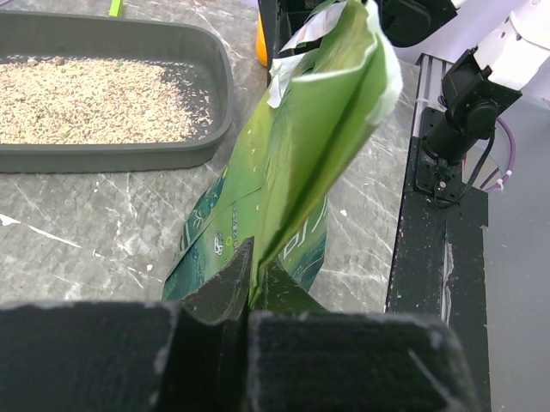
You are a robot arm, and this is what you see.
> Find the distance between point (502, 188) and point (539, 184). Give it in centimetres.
My estimate is 7.8 centimetres.
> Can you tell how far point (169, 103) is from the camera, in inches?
Looks like 19.2 inches.
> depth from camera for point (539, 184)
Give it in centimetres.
Somewhere near 53.2 centimetres.
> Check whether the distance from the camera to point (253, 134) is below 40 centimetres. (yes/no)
yes
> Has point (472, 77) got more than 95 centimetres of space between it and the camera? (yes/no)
no
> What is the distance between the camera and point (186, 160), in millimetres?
The depth is 408 millimetres.
